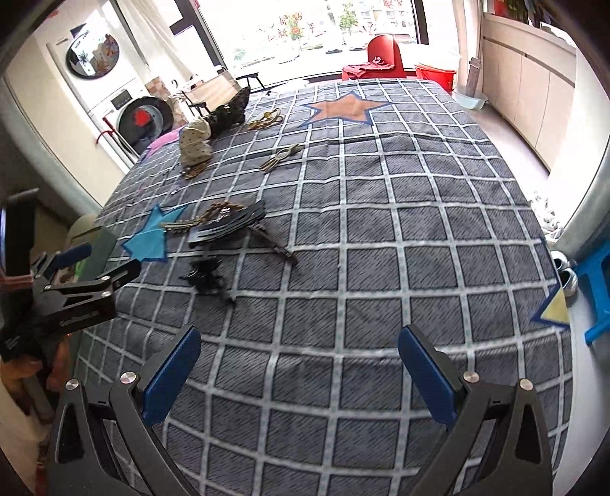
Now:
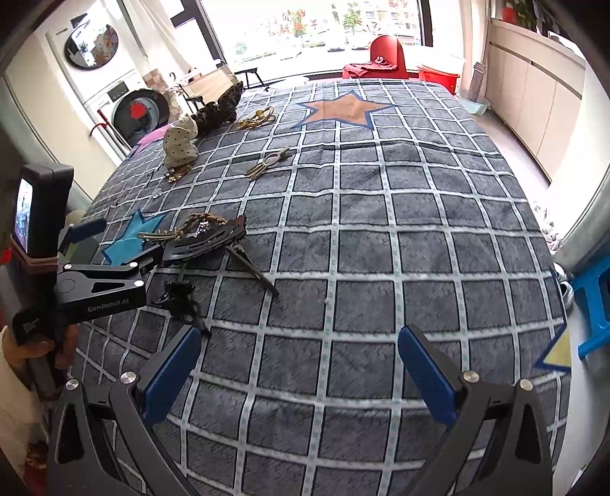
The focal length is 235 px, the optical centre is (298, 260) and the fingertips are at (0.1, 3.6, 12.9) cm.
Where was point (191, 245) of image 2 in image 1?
[214, 229]
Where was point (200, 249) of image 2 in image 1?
[223, 231]
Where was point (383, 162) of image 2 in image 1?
[382, 152]
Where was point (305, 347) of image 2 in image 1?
[322, 306]
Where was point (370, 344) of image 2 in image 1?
[380, 300]
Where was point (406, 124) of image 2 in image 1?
[403, 119]
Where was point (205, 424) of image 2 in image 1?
[231, 385]
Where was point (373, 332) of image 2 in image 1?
[381, 290]
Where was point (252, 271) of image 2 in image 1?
[272, 246]
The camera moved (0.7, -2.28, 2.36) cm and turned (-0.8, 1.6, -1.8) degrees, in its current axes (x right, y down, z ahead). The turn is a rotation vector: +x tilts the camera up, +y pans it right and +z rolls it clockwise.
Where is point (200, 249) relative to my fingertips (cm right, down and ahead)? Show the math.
In image 1: (223, 231)
Lens distortion: small
With the camera's turn undone = (223, 231) rotated by (0.8, -1.6, 1.8) degrees = (217, 225)
Parallax in y = 225 - 249 = -24 px
Pixels from centre = 225 - 260 = -35 px
Depth = (focal length * move down - pixels from centre * move ahead) / parallax = (235 * (-2.28) - (-35) * 2.36) / (-24) = (-535.8 - (-82.6)) / (-24) = -453.2 / (-24) = 18.9 cm
Right of the camera: about -8.4 cm
Down from the camera: about -1.0 cm
Offset = (right, down, depth) - fingertips = (-8.4, -1.0, 18.9) - (0.1, 3.6, 12.9) = (-8.5, -4.6, 6.0) cm
Between the fingers? no
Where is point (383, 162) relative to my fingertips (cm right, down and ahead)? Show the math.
In image 1: (382, 152)
Lens distortion: too large to triangulate
Depth by eye: about 20.1 cm
Right of the camera: about 8.1 cm
Down from the camera: about -9.5 cm
Offset = (right, down, depth) - fingertips = (8.1, -9.5, 20.1) - (0.1, 3.6, 12.9) = (8.0, -13.1, 7.2) cm
Between the fingers? no
